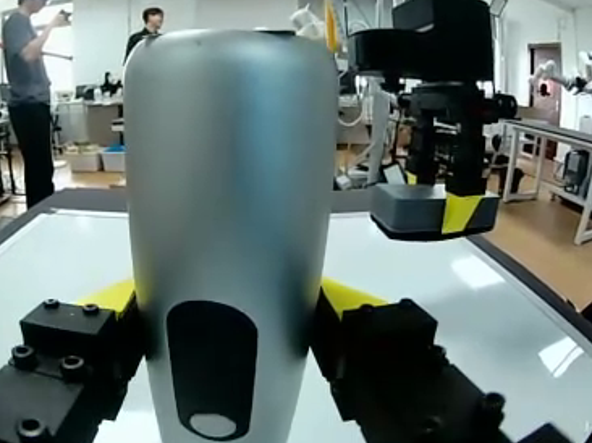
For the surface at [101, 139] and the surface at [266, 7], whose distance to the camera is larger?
surface at [266, 7]

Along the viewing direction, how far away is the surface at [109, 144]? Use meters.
3.47

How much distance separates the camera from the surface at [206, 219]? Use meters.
0.07

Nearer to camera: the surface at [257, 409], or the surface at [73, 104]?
surface at [257, 409]

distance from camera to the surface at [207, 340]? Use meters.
0.08

